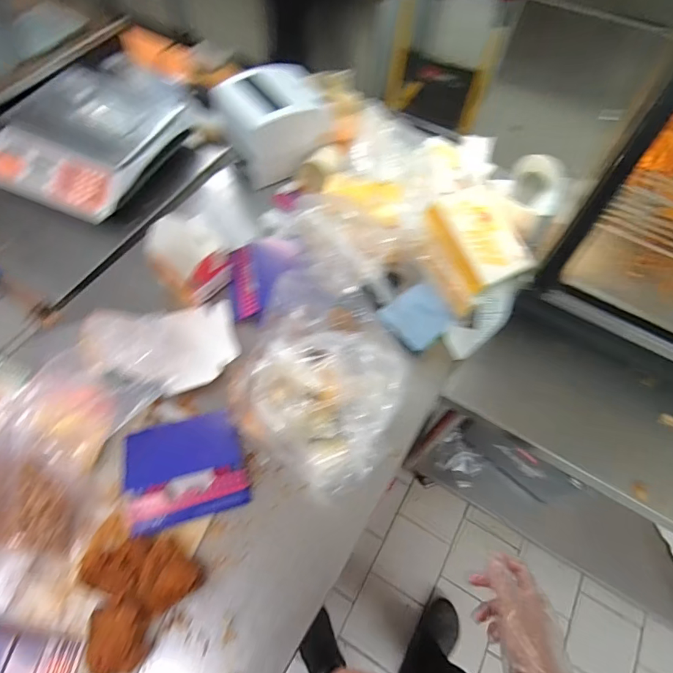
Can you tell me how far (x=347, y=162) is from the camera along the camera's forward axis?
947 millimetres

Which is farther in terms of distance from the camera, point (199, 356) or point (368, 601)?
point (368, 601)

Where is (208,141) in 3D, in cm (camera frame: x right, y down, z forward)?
(-32.7, -50.0, 107.6)

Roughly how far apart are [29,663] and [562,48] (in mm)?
2252

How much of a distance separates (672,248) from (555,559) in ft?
3.53

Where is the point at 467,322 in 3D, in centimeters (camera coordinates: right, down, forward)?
(24.1, -2.7, 77.5)

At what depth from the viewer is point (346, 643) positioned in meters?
1.28

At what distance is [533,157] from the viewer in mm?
1066

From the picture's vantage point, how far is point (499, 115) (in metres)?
1.89

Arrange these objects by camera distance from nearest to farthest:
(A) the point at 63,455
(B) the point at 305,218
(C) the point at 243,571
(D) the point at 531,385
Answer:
(A) the point at 63,455
(C) the point at 243,571
(B) the point at 305,218
(D) the point at 531,385

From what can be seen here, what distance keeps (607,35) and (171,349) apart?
1.82 meters

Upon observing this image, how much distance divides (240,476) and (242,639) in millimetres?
219

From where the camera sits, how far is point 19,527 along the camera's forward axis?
0.61m

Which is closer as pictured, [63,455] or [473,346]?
[63,455]

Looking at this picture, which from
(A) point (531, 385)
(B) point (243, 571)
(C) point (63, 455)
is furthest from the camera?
(A) point (531, 385)

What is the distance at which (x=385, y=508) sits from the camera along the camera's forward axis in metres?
1.47

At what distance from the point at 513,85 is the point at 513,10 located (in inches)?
11.51

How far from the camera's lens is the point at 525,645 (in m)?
0.47

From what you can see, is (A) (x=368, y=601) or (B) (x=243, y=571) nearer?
(B) (x=243, y=571)

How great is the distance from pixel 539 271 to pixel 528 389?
0.30 meters

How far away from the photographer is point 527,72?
1.73m

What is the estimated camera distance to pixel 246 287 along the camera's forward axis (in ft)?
2.79

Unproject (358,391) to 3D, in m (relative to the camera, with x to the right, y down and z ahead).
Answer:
(0.035, 0.088, 0.665)
